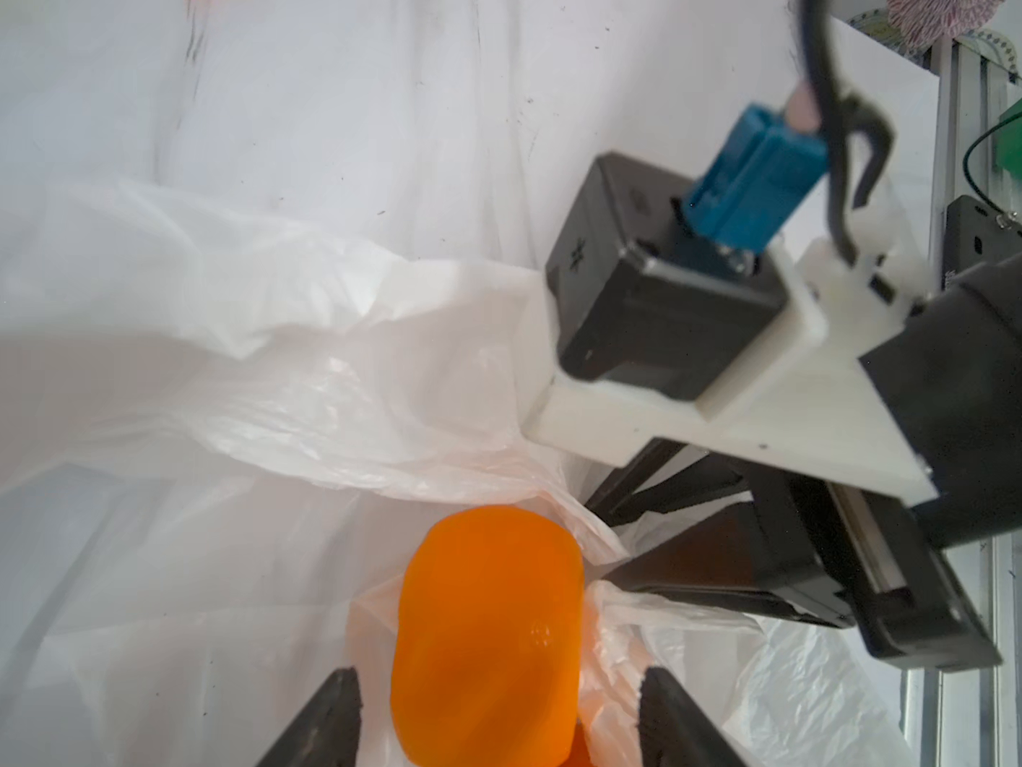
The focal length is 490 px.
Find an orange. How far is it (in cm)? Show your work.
Location: (485, 666)
Opposite edges: (397, 636), (579, 648)
Span in pixels = √((579 - 397)² + (648 - 636)²) = 182 px
Real span ≈ 5.0 cm
Depth = focal length × real span / span in pixels = 490 × 5.0 / 182 = 13.5 cm
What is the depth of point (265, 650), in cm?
17.0
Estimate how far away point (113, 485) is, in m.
0.177
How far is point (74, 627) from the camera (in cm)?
16.1
